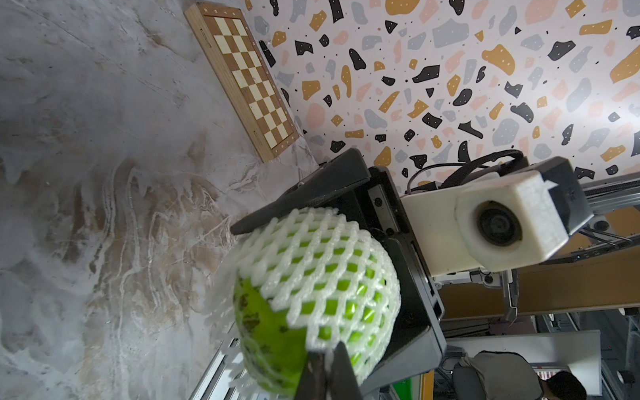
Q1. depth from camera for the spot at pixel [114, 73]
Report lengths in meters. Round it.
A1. It's roughly 0.30m from the lens.

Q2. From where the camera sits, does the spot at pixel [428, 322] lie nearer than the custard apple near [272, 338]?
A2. no

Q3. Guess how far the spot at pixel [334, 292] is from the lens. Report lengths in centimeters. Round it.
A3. Looks like 10cm.

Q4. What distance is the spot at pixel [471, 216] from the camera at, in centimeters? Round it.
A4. Somewhere near 12cm.

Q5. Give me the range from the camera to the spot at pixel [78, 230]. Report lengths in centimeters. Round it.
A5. The camera is 24cm from the spot at pixel [78, 230].

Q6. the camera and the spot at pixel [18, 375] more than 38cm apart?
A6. no

